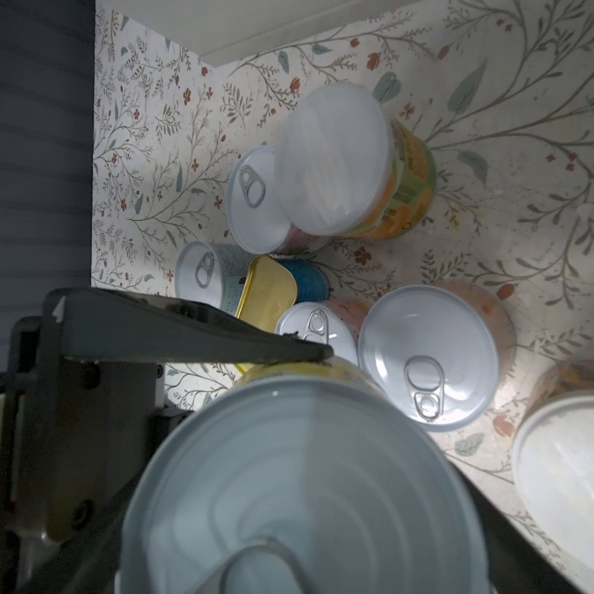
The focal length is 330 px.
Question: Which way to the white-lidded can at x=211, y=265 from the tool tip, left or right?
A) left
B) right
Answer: A) left

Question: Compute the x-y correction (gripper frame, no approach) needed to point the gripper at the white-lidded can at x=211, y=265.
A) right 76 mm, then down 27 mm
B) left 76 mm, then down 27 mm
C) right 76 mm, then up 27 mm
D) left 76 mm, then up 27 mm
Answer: B) left 76 mm, then down 27 mm

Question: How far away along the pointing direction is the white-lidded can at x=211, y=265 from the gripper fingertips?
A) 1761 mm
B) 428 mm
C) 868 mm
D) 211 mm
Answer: D) 211 mm

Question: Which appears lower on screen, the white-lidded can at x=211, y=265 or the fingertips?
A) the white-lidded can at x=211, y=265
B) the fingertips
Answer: B) the fingertips

